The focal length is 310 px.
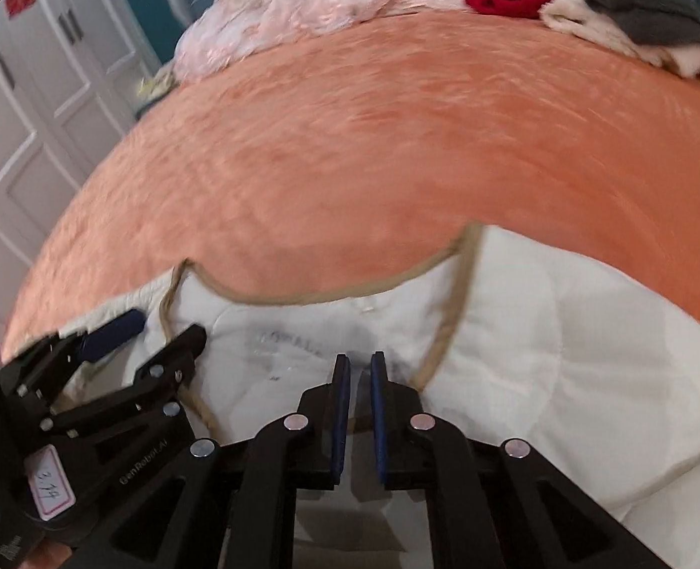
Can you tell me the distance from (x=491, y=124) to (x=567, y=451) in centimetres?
20.8

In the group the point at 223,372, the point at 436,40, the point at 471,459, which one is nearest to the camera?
the point at 471,459

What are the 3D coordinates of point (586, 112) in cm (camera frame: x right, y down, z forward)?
(19.9, -14.7, 17.1)

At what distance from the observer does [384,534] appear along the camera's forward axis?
0.080 m

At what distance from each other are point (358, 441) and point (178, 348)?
0.097 metres

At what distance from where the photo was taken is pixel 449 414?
96 millimetres

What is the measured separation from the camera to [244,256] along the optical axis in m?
0.177

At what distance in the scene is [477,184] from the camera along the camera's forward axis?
0.508 ft

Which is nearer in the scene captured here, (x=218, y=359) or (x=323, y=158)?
(x=218, y=359)

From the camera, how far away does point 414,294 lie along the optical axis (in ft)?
0.414

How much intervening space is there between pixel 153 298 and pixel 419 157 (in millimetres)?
200

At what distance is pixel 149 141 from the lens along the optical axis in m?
0.469

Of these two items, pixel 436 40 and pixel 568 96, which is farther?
pixel 436 40

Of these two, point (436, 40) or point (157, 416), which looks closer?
point (157, 416)

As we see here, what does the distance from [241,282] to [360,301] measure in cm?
7.4

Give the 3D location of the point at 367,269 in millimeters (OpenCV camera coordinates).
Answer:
(8, -7, 145)

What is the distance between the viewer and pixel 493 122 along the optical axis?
18.4 centimetres

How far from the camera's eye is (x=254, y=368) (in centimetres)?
13.2

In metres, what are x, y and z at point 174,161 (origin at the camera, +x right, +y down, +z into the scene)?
(-0.228, -0.157, 0.326)

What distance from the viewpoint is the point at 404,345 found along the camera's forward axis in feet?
0.384

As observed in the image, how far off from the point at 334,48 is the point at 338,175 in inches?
16.68

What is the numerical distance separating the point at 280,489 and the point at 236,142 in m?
0.318

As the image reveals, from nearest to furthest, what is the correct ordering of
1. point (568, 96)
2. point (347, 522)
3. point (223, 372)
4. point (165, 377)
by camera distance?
point (347, 522)
point (165, 377)
point (223, 372)
point (568, 96)
